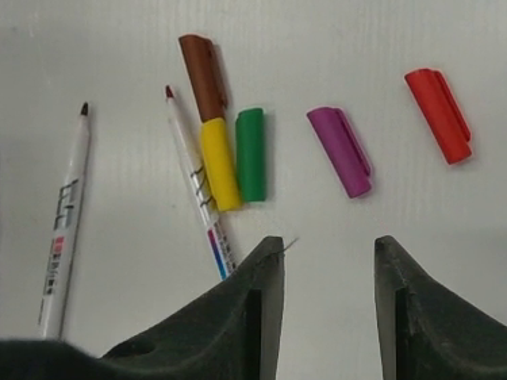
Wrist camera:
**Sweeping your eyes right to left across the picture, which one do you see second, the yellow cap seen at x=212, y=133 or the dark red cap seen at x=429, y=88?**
the yellow cap

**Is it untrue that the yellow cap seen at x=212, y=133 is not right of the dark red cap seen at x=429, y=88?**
no

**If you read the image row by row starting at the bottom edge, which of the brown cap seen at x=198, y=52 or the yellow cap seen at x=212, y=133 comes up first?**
the yellow cap

